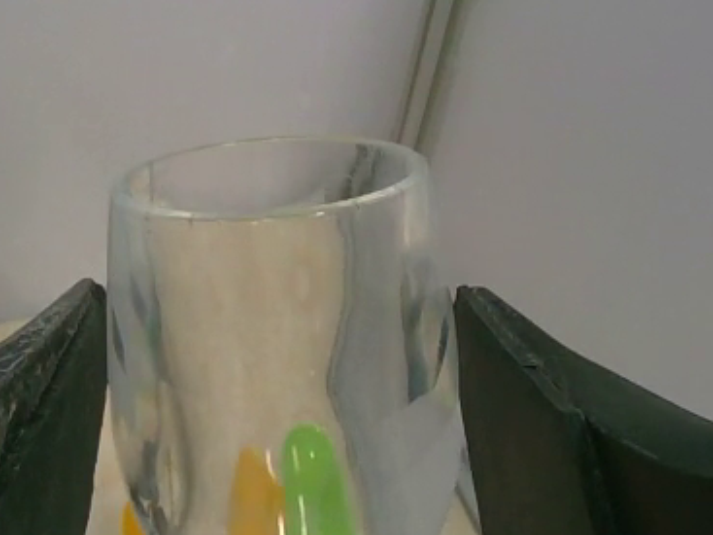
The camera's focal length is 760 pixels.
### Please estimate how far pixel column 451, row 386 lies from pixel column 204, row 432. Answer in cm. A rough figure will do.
roughly 4 cm

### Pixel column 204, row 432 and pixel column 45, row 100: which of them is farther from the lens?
The farther one is pixel column 45, row 100.

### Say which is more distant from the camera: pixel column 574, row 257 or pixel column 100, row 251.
That would be pixel column 100, row 251.

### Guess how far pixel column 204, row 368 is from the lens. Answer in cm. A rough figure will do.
I'd say 12 cm.

